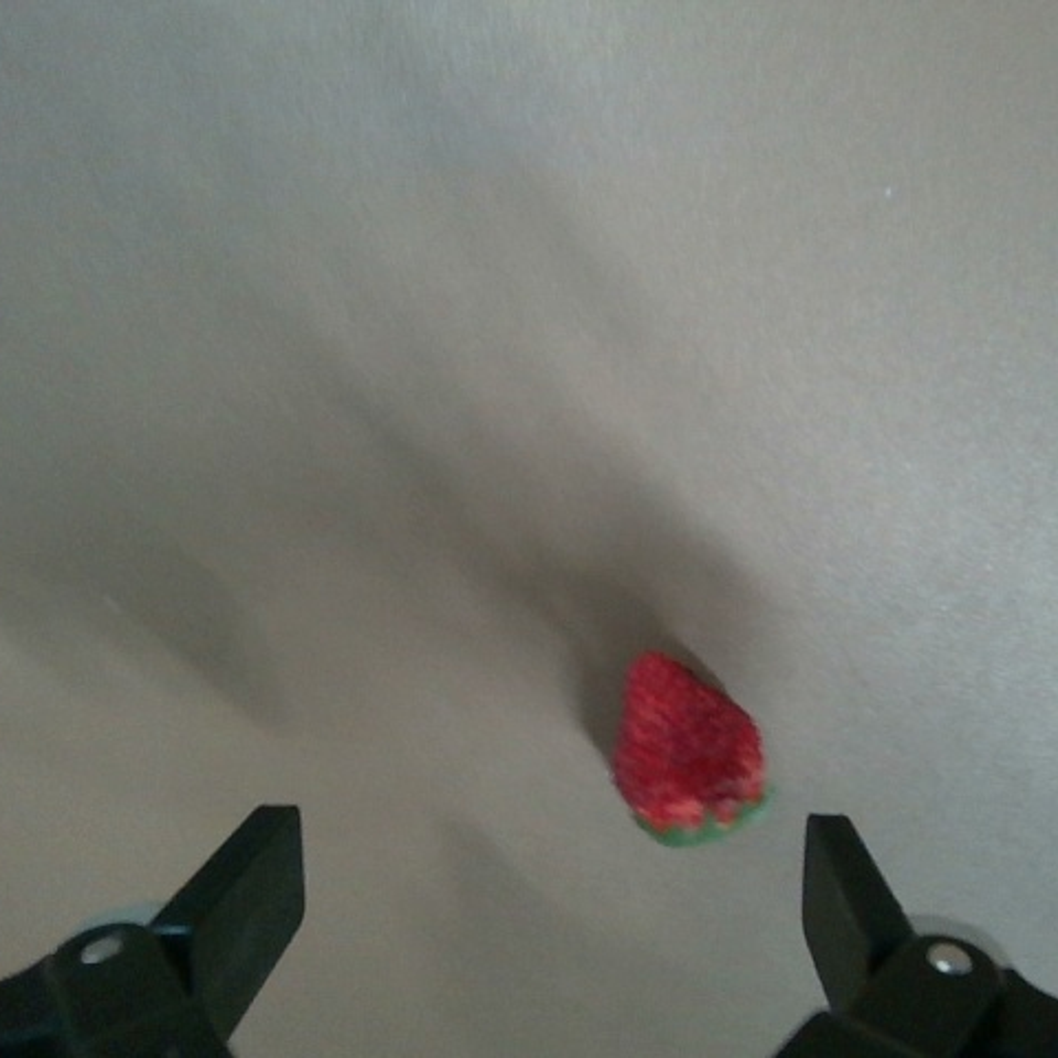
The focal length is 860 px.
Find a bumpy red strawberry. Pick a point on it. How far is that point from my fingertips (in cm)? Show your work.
Where the fingertips would meet: at (555, 861), depth ≈ 16.4 cm
Bumpy red strawberry: at (686, 761), depth ≈ 16.7 cm
Forward = object depth - fingertip depth = 16.7 - 16.4 = 0.3 cm
Right of the fingertips ≈ 2.6 cm
Down from the fingertips ≈ -1.9 cm
Total distance = √(forward² + right² + down²) = √(0.3² + 2.6² + (-1.9)²) = 3.2 cm
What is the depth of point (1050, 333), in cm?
16.6
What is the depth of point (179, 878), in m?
0.202
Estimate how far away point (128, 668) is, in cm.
18.9
